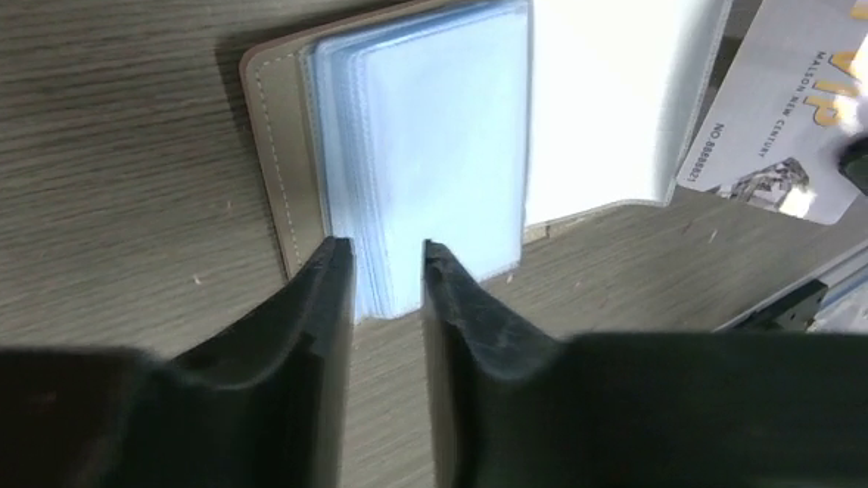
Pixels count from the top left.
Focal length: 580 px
Q: Estimate the left/right move needed to align the gripper with the pale grey-white credit card. (Unit: cm)
A: right by 12.3
Q: Along the gripper's pointing direction, how far is the fingertip plane from the pale grey-white credit card? (Unit: cm)
A: 5.1
